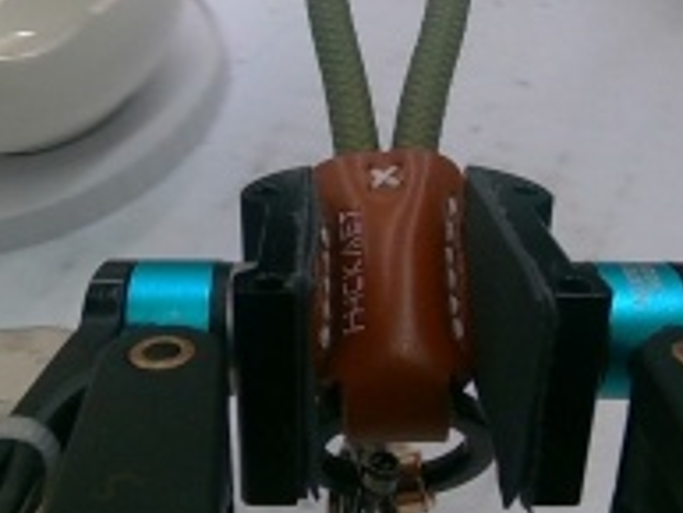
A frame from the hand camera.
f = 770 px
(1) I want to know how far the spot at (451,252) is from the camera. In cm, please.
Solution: It's roughly 9.7 centimetres from the lens.
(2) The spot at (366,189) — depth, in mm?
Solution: It's roughly 98 millimetres from the lens.
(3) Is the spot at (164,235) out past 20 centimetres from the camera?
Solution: yep
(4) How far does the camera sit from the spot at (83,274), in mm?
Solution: It's 253 millimetres away.
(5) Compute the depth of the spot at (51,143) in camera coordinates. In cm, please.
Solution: It's 26.4 centimetres away.
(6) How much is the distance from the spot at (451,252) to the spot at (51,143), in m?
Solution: 0.206 metres
